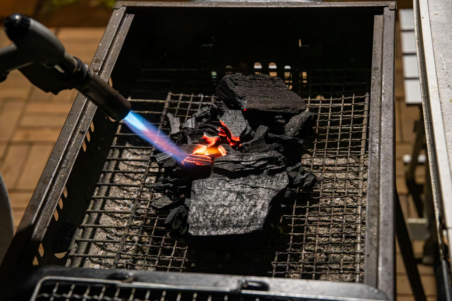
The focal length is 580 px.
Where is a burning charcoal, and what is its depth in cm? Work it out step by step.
Location: (233, 203)
Edges: (188, 218), (287, 184)
Size in pixels = √((287 - 188)² + (218 - 184)²) = 105 px
Physical size ≈ 9.5 cm
Depth = focal length × physical size / size in pixels = 580 × 9.5 / 105 = 52.5 cm
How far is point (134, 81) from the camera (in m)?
0.686
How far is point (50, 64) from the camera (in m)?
0.463
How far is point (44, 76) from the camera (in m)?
0.472
